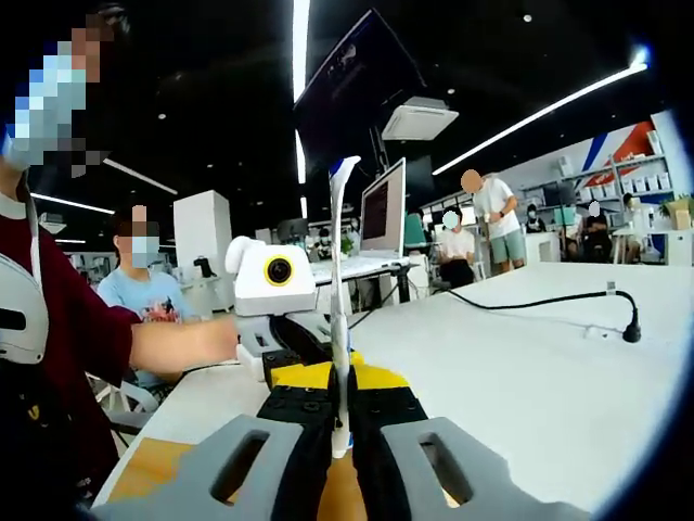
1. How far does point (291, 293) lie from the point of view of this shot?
Around 203 mm
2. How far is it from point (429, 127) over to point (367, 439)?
Around 3694 mm
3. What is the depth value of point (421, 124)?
Around 2745 mm
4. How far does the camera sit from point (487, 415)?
Around 141 mm
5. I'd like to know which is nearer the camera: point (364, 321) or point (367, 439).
Point (367, 439)
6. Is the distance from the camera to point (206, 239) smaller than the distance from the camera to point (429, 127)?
No
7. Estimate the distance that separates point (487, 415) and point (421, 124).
Around 3496 mm
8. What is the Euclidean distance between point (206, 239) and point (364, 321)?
Around 4228 mm
